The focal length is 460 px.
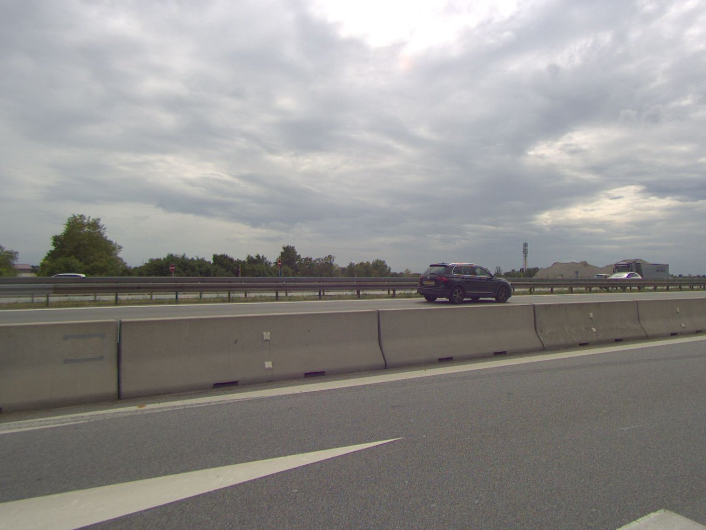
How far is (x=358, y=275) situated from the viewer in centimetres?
2114

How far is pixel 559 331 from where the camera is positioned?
8908mm

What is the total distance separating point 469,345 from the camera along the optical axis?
7.69 m

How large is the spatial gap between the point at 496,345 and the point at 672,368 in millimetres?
2556

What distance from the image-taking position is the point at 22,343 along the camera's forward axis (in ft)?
15.4

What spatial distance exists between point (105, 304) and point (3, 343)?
35.9ft

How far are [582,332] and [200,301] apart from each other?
12.3m

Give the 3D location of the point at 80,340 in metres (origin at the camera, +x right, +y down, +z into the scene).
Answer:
(-2.96, 0.79, 4.99)

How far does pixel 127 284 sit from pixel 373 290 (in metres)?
8.95

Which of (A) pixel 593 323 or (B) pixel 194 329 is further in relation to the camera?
(A) pixel 593 323

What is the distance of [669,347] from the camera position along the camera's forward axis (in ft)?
28.3

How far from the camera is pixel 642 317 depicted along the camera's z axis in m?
10.6

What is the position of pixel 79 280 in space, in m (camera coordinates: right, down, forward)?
(-10.69, 0.58, 17.93)

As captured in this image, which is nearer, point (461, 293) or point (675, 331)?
point (675, 331)

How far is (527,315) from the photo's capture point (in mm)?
8573

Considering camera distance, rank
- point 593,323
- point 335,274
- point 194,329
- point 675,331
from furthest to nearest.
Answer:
1. point 335,274
2. point 675,331
3. point 593,323
4. point 194,329

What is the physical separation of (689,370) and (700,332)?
501 cm

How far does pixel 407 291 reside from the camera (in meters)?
17.5

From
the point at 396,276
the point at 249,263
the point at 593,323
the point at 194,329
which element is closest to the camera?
the point at 194,329

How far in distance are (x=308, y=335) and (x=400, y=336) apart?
1.59 meters

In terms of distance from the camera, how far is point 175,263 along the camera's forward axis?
2099 inches

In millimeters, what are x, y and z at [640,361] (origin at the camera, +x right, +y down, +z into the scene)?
(4538, 1468, 7237)

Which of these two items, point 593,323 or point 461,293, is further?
point 461,293
